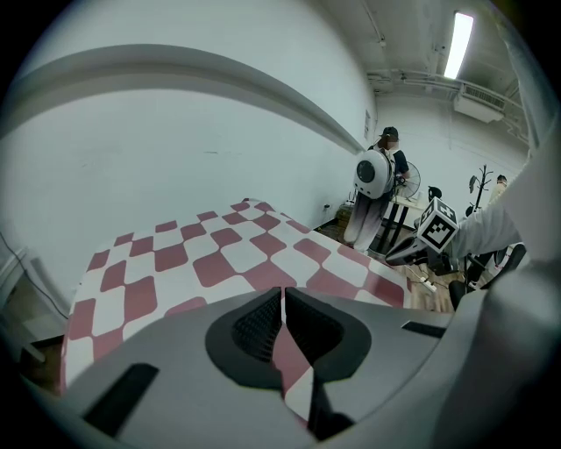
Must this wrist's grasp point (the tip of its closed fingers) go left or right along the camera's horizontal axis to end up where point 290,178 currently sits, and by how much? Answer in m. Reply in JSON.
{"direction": "right", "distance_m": 0.090}

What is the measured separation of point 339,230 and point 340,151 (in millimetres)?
1214

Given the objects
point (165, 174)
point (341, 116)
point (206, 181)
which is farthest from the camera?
point (341, 116)

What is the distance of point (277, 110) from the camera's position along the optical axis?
798mm

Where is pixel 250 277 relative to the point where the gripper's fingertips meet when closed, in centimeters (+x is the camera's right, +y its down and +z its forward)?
(-5.9, 4.0, 10.5)

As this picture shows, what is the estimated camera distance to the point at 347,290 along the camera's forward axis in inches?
7.80

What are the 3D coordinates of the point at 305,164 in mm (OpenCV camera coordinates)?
(253, -585, 1224)

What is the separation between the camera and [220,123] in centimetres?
60.6

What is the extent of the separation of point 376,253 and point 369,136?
2258 mm

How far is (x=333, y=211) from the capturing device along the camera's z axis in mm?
2122

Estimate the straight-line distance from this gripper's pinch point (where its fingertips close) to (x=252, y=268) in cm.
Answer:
14.0

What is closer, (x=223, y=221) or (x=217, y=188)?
(x=223, y=221)

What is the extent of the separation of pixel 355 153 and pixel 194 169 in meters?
2.517

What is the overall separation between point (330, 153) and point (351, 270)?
1.617 metres

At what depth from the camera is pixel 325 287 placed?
0.673 ft

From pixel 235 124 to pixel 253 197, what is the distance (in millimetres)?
508

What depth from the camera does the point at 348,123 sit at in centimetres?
128.6

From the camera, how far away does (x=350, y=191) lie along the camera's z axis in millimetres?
2388

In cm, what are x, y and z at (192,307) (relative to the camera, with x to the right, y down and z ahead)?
(-12.5, 12.0, 15.0)

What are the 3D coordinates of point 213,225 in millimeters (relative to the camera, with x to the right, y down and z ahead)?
(-195, 6, 363)

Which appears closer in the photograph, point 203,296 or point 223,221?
point 203,296

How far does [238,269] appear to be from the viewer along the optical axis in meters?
0.229

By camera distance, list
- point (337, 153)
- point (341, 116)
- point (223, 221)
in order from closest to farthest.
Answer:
point (223, 221) < point (341, 116) < point (337, 153)

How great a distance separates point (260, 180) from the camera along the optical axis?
949 mm

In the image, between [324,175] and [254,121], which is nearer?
[254,121]

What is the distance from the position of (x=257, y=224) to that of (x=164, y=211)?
0.586m

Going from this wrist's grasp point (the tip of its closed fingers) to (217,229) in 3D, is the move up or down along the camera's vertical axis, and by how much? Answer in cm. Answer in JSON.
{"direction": "up", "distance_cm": 3.7}
